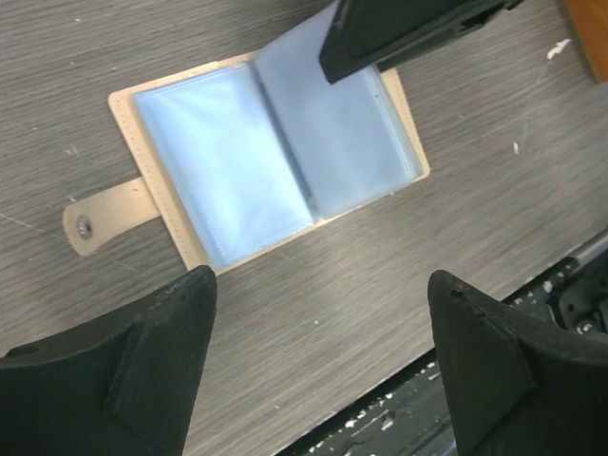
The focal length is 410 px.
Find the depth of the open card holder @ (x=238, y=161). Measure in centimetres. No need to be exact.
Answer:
Roughly 22 centimetres.
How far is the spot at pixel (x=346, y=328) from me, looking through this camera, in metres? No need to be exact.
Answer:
About 0.25 metres from the camera.
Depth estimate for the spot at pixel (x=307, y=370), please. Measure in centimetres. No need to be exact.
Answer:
About 24 centimetres.
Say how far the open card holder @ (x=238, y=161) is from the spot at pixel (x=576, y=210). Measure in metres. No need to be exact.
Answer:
Approximately 0.27 metres.
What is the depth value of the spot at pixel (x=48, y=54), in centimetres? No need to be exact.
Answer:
I'd estimate 20 centimetres.
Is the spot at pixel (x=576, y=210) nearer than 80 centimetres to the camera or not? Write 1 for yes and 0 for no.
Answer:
1
